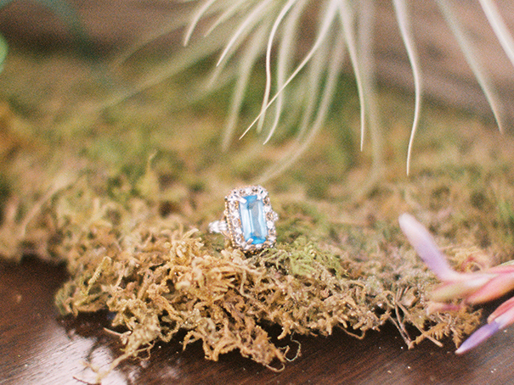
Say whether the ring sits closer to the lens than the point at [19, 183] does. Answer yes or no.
yes
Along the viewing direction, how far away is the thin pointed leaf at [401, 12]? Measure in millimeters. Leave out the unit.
165
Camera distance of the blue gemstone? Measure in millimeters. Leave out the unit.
147
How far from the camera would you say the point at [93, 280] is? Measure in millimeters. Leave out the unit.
144
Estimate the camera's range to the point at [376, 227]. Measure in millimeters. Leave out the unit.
170
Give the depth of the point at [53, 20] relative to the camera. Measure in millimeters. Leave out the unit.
245
